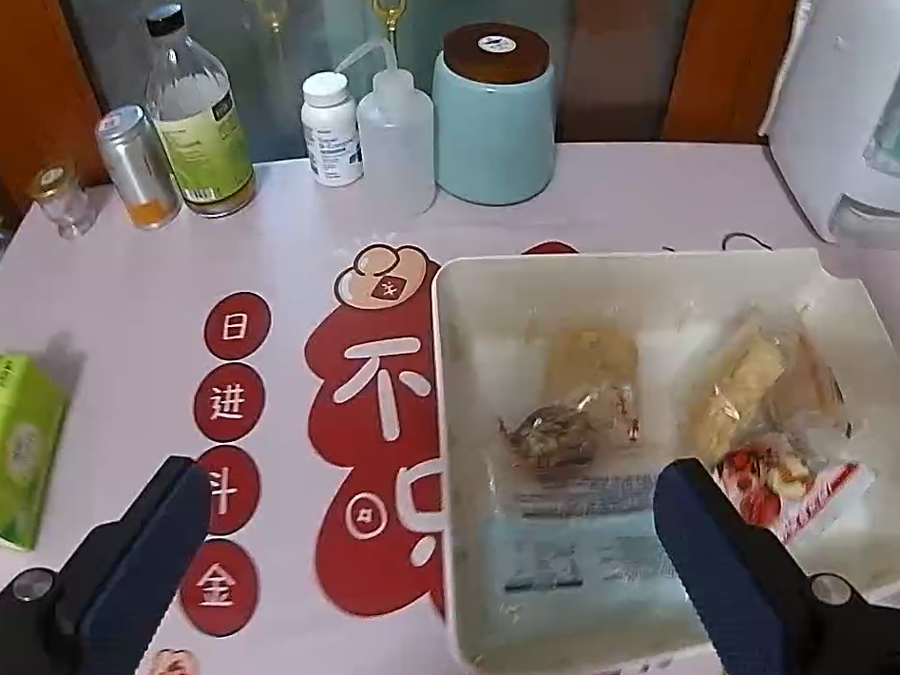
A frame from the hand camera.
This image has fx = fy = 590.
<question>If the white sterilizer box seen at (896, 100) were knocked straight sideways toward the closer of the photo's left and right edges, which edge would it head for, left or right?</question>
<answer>Right</answer>
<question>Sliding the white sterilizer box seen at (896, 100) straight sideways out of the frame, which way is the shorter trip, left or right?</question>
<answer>Right</answer>
